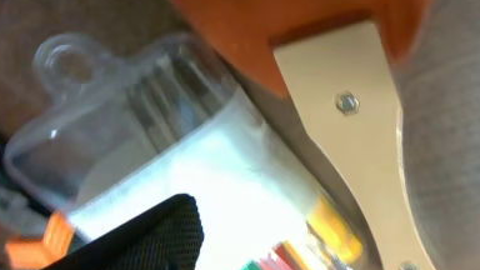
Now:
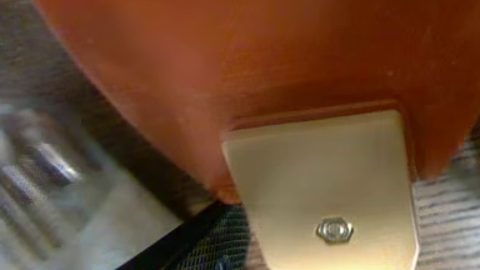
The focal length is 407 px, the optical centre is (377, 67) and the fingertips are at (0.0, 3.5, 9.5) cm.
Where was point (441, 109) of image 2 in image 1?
[399, 14]
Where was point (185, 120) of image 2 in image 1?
[250, 43]
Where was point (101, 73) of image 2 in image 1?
[197, 16]
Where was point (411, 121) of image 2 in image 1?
[381, 28]
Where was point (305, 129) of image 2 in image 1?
[316, 36]
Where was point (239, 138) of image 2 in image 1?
[278, 48]
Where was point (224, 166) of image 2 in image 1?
[278, 73]
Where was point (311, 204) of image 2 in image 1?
[330, 86]
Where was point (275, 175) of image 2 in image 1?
[302, 68]
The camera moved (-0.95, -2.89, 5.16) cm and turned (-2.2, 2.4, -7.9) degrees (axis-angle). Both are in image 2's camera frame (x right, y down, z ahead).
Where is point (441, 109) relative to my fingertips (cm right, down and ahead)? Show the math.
In image 1: (399, 14)
Lens distortion: small
With the camera's turn undone = (399, 14) rotated by (2.2, -2.4, 7.9) degrees = (390, 1)
Disparity in y = 1 - 109 = -108 px
Pixels from centre = 1 - 67 = -66 px
Depth = (focal length * move down - pixels from centre * move ahead) / disparity = (407 * (-2.89) - (-66) * 5.16) / (-108) = (-1176.23 - (-340.56)) / (-108) = -835.67 / (-108) = 7.7 cm
Right of the camera = (x - centre x) * depth / focal length = (441 - 377) * 7.7 / 407 = 1.2 cm
Down from the camera = (y - centre y) * depth / focal length = (109 - 67) * 7.7 / 407 = 0.8 cm
From the fingertips = (right, down, depth) - fingertips = (1.2, 0.8, 7.7) - (0.0, 3.5, 9.5) = (1.2, -2.7, -1.8) cm
Is that point where the fingertips would close? no
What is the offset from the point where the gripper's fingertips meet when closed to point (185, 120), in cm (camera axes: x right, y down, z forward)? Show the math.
In image 1: (250, 43)
Lens distortion: small
With the camera's turn undone = (250, 43) rotated by (2.2, -2.4, 7.9) degrees = (236, 8)
Disparity in y = 8 - 120 = -112 px
Pixels from centre = 8 - 67 = -59 px
Depth = (focal length * move down - pixels from centre * move ahead) / disparity = (407 * (-2.89) - (-59) * 5.16) / (-112) = (-1176.23 - (-304.44)) / (-112) = -871.79 / (-112) = 7.8 cm
Right of the camera = (x - centre x) * depth / focal length = (185 - 377) * 7.8 / 407 = -3.7 cm
Down from the camera = (y - centre y) * depth / focal length = (120 - 67) * 7.8 / 407 = 1.0 cm
From the fingertips = (right, down, depth) - fingertips = (-3.7, 1.0, 7.8) - (0.0, 3.5, 9.5) = (-3.7, -2.5, -1.7) cm
Is that point where the fingertips would close? no
